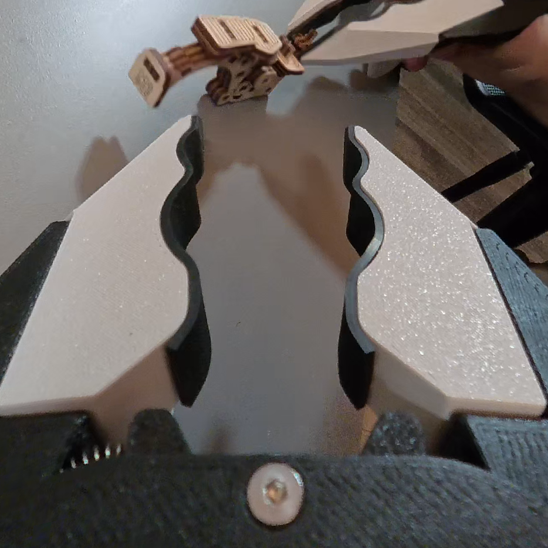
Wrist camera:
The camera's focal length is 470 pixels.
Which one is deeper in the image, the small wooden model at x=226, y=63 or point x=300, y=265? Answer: point x=300, y=265
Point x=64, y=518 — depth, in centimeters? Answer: approx. 5.5 cm
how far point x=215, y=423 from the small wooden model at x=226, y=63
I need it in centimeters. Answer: approx. 12.3 cm
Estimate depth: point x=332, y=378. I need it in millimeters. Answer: approx. 193 mm
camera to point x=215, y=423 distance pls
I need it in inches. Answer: approx. 6.3 in
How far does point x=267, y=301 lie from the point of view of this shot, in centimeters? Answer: approx. 18.5 cm
